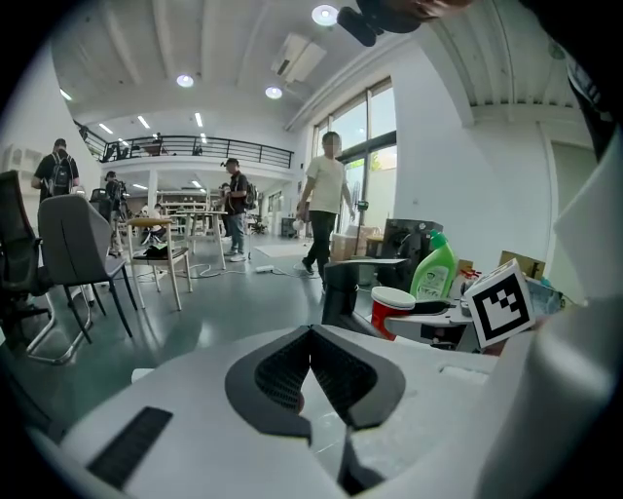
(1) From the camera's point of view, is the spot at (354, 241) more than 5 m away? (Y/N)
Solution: N
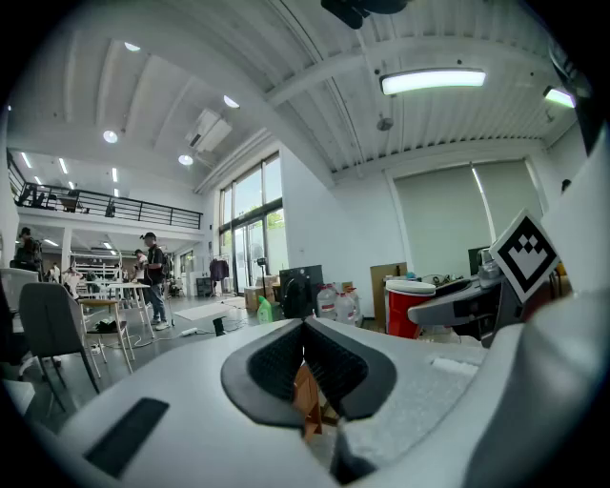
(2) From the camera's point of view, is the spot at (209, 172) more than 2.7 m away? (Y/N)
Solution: Y
